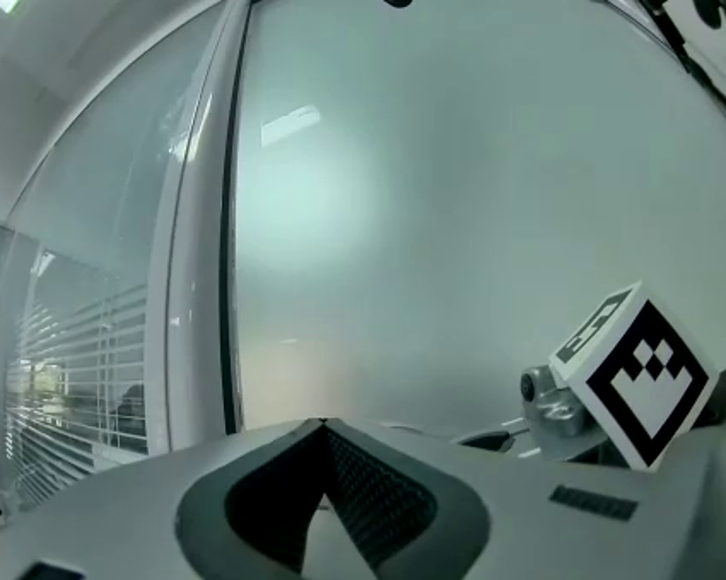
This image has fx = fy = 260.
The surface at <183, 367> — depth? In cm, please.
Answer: I'd estimate 18.5 cm.
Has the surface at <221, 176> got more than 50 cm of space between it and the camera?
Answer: Nope
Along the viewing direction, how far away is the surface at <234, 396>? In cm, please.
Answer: That's 21.8 cm.
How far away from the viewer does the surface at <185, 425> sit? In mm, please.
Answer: 168 mm or so.
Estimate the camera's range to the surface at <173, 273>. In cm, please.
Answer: Looks like 21.0 cm.
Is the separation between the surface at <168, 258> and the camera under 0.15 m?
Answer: Nope
